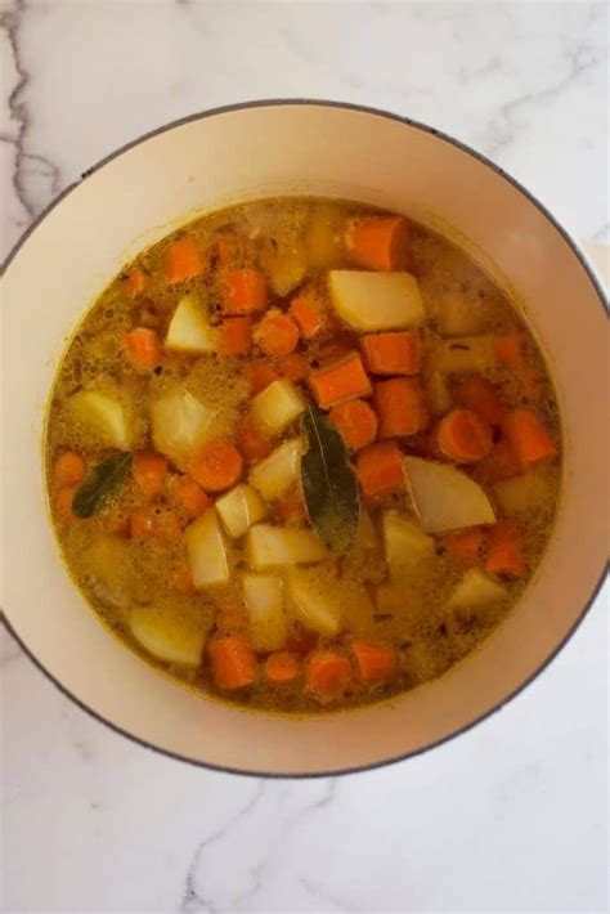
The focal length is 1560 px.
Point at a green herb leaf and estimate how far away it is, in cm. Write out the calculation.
Pixel: (328, 483)
Endpoints: (314, 407), (341, 552)
Apparent span = sqrt((341 - 314)^2 + (552 - 407)^2) = 147 px
Physical span: about 6.4 cm
Depth = focal length * physical span / apparent span = 1560 * 6.4 / 147 = 67.9 cm
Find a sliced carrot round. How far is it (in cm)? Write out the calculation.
Pixel: (378, 242)
Endpoints: (345, 241), (408, 243)
Apparent span = sqrt((408 - 345)^2 + (243 - 241)^2) = 63 px
Physical span: about 2.8 cm
Depth = focal length * physical span / apparent span = 1560 * 2.8 / 63 = 69.3 cm
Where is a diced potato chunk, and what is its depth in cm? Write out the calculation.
Pixel: (376, 299)
Endpoints: (330, 290), (425, 309)
Apparent span = sqrt((425 - 330)^2 + (309 - 290)^2) = 97 px
Physical span: about 4.2 cm
Depth = focal length * physical span / apparent span = 1560 * 4.2 / 97 = 67.5 cm
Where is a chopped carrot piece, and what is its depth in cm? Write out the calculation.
Pixel: (399, 407)
Endpoints: (394, 377), (404, 434)
Apparent span = sqrt((404 - 394)^2 + (434 - 377)^2) = 58 px
Physical span: about 2.5 cm
Depth = focal length * physical span / apparent span = 1560 * 2.5 / 58 = 67.2 cm
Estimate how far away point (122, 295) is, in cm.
69.2
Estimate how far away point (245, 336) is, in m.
0.687
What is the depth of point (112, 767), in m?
0.692
